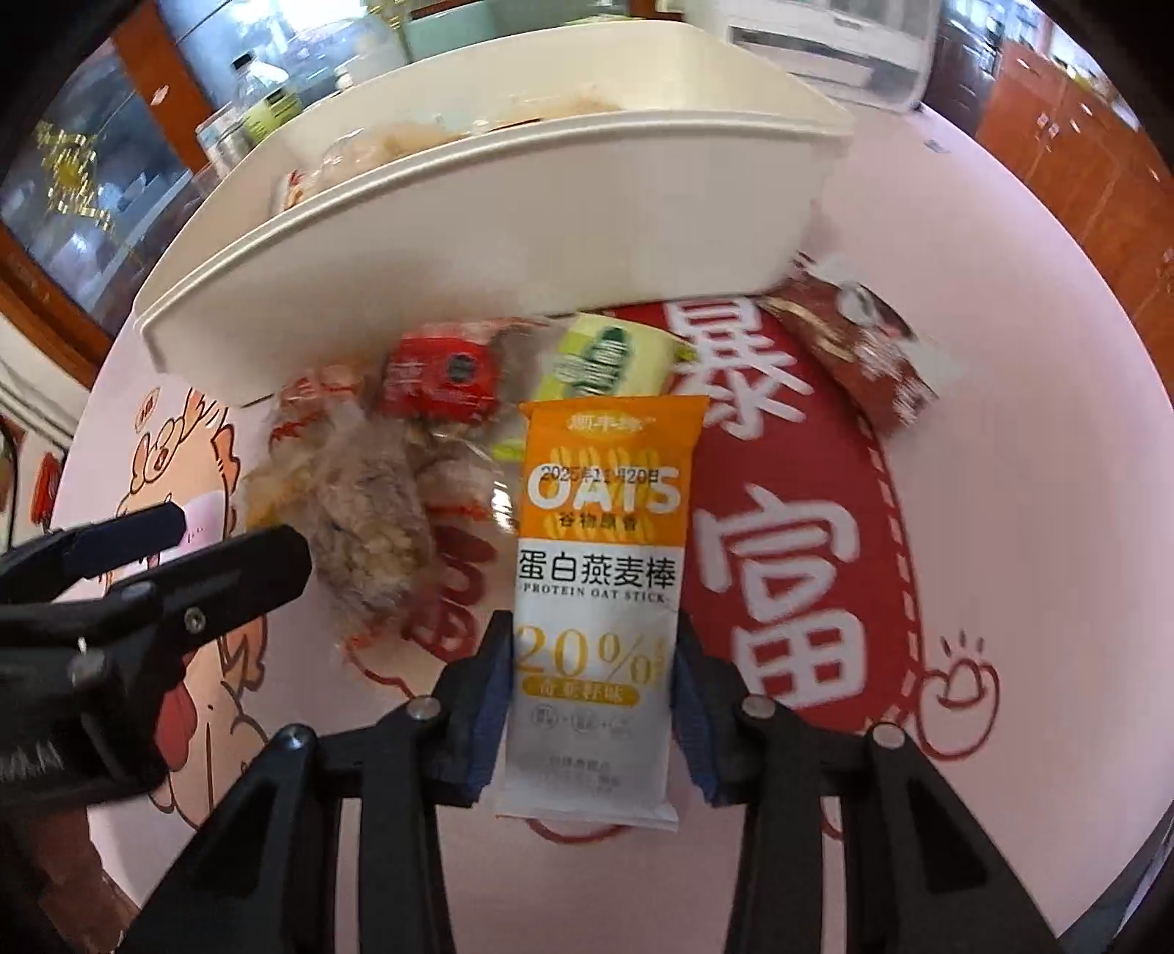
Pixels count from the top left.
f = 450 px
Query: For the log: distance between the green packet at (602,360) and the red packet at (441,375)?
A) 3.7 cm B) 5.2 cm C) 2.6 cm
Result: B) 5.2 cm
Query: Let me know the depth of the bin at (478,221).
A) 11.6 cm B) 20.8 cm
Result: A) 11.6 cm
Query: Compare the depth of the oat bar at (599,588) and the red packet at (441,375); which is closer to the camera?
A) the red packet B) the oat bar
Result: B) the oat bar
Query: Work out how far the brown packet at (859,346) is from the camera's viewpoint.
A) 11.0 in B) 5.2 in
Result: B) 5.2 in
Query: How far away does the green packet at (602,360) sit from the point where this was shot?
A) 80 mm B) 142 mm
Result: B) 142 mm
